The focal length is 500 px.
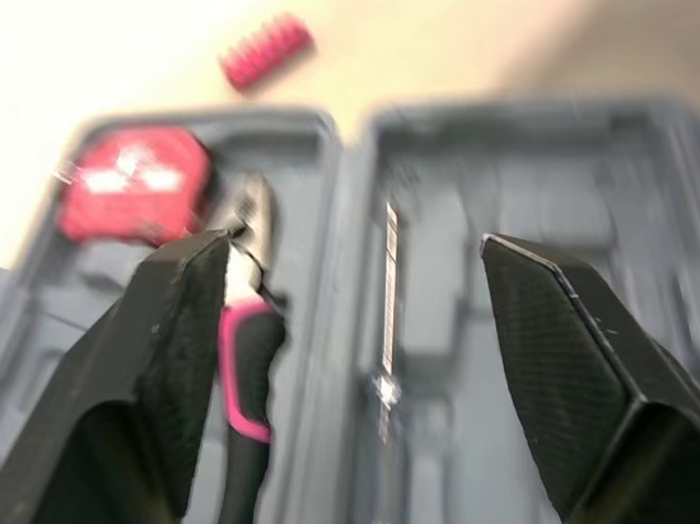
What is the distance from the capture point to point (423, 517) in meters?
0.135

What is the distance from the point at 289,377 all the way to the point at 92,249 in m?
0.093

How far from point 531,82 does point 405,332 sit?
5.72 inches

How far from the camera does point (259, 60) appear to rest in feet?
0.879

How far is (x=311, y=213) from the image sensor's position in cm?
18.7

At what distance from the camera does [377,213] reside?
18.9 cm

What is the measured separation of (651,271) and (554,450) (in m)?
0.111

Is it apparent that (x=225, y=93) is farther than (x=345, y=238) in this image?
Yes

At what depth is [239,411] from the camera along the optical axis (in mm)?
143

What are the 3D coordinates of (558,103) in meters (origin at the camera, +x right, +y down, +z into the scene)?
(0.079, -0.060, 0.187)

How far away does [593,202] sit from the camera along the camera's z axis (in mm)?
177

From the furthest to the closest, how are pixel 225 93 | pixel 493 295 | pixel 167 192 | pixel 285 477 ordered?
pixel 225 93 → pixel 167 192 → pixel 285 477 → pixel 493 295

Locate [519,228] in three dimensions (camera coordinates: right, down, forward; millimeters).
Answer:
(60, -12, 176)

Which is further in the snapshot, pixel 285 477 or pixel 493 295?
pixel 285 477

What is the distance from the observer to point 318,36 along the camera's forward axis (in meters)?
0.280

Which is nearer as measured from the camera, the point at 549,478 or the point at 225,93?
the point at 549,478

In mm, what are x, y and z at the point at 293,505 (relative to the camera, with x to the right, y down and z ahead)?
(-16, 70, 142)

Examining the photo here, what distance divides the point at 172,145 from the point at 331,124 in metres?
0.065

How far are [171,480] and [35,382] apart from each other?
14.4 cm

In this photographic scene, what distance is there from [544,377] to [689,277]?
111 millimetres

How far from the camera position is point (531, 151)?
193mm

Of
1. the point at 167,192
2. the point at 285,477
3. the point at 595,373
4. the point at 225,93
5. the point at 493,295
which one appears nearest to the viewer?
the point at 595,373

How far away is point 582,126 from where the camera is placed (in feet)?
0.611
